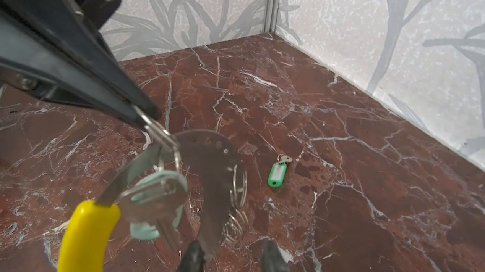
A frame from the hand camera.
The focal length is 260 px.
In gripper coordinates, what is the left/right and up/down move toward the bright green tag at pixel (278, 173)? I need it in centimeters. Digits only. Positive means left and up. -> (-7.8, -17.8)
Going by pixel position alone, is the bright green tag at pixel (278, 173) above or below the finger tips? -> above
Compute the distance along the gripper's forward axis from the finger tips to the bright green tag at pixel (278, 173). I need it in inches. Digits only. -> 9.7
